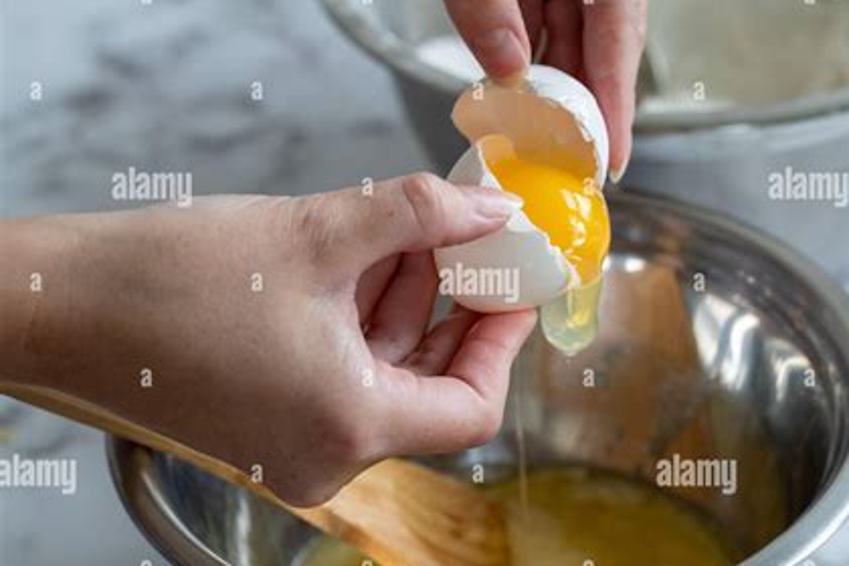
I'm wondering how far the stainless steel mixing bowl @ x=738, y=383 is from the yellow yolk @ x=567, y=235. Answer in cm. Just the number.
Answer: 13.2
How big is the cracked eggshell @ x=504, y=247 along its longest side? Answer in cm. Just the number.
Answer: 5.1
